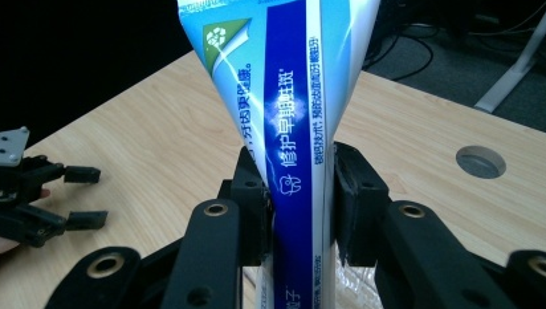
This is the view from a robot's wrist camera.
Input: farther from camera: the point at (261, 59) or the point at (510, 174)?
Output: point at (510, 174)
